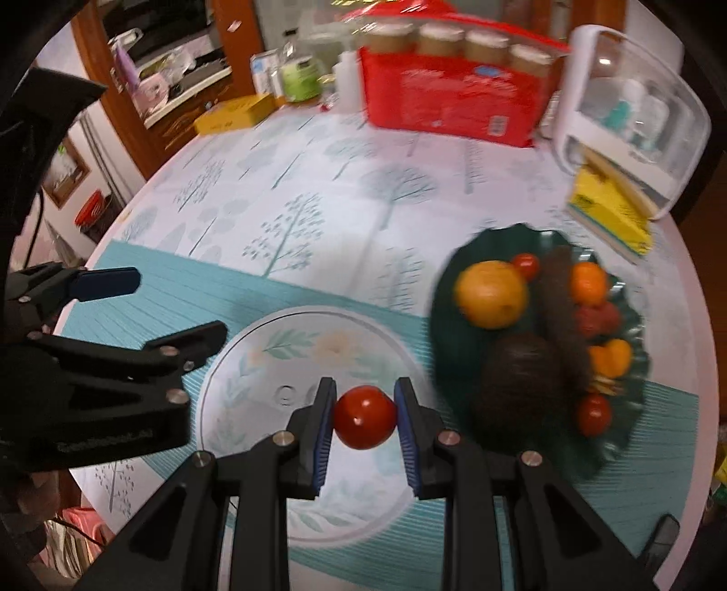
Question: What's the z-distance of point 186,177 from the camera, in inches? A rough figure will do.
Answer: 15 inches.

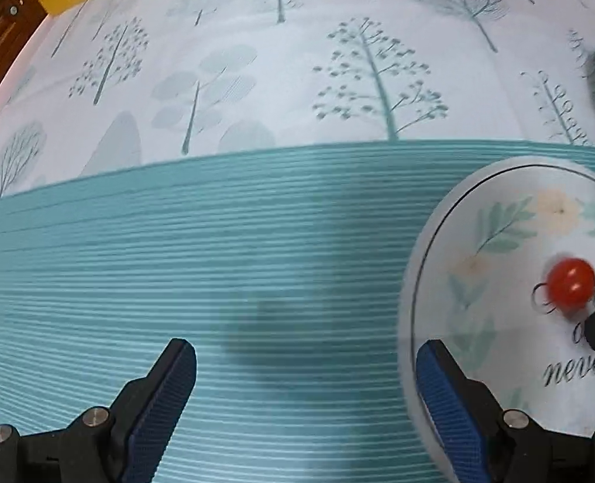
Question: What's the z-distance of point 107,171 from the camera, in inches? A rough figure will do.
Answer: 9 inches.

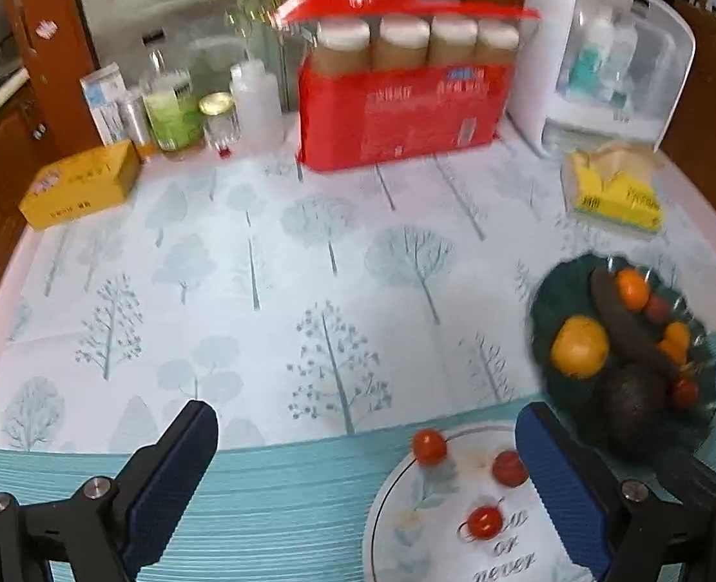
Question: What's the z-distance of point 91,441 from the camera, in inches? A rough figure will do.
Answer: 11 inches.

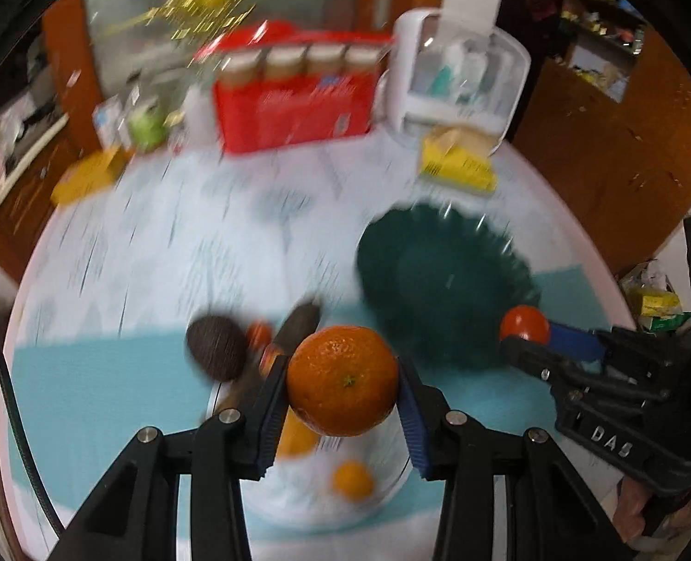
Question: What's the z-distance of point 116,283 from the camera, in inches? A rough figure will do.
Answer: 11 inches.

